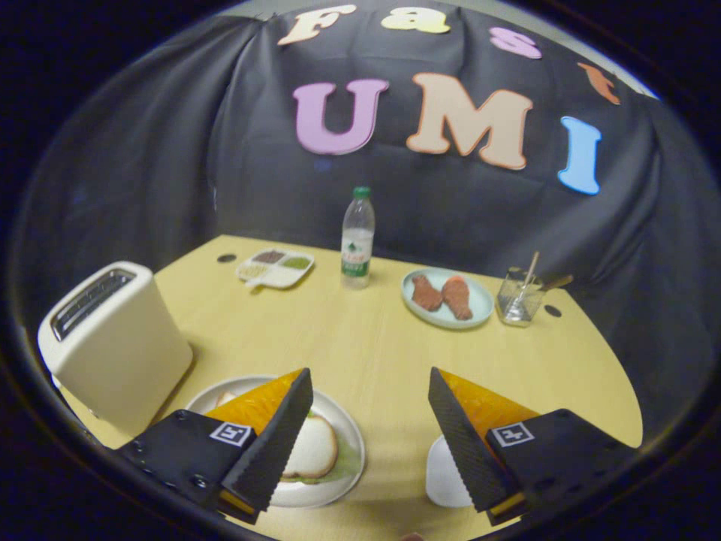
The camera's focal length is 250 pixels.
Check: the table at (360, 353) nearer than 200 mm to camera? (yes/no) no
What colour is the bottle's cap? Green
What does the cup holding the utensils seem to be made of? Clear glass or plastic
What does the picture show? A two-jawed gripper is held over a table set with a toaster, a sandwich on a plate, a bottle, a plate of meat and other items, in front of a dark curtain with colourful letters.
